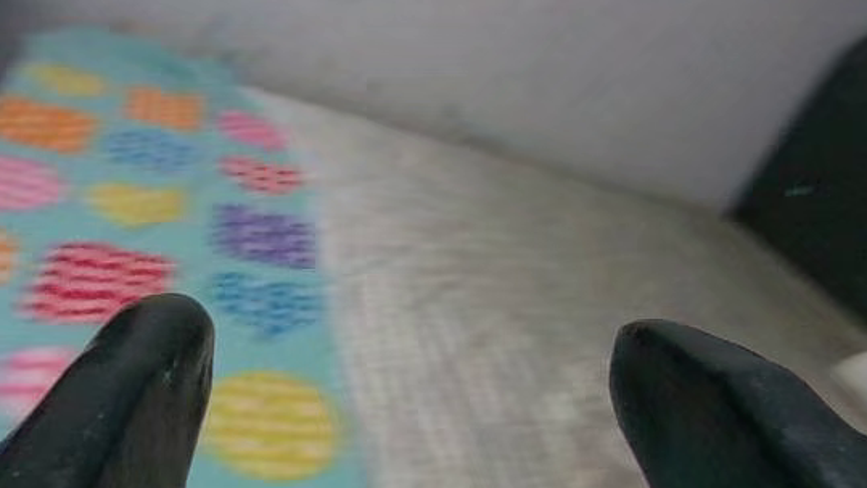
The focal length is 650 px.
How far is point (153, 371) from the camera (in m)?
0.08
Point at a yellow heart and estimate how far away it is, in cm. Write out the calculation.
Position in the image: (126, 203)
Edge pixels: (92, 205), (185, 205)
Size in pixels = 185 − 92 = 93 px
True size ≈ 11.2 cm
Depth = focal length × true size ÷ size in pixels = 650 × 11.2 ÷ 93 = 78.3 cm
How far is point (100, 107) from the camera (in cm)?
95.8
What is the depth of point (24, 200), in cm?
72.9
